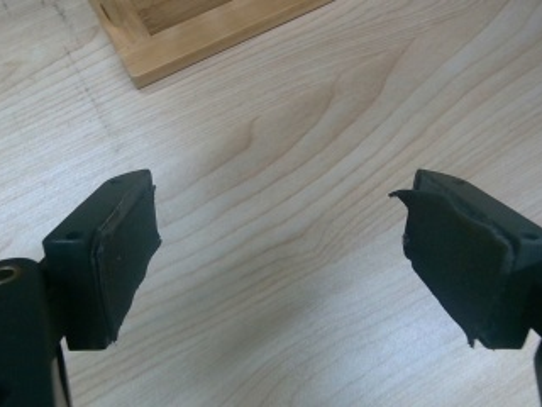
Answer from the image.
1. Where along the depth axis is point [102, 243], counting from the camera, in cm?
7.3 centimetres.
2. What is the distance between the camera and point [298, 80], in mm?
206 millimetres.
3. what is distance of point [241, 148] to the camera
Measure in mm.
192 millimetres.
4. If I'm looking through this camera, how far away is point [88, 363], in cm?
15.7 centimetres.
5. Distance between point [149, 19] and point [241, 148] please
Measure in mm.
92 millimetres.
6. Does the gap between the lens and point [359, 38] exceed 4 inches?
Yes.
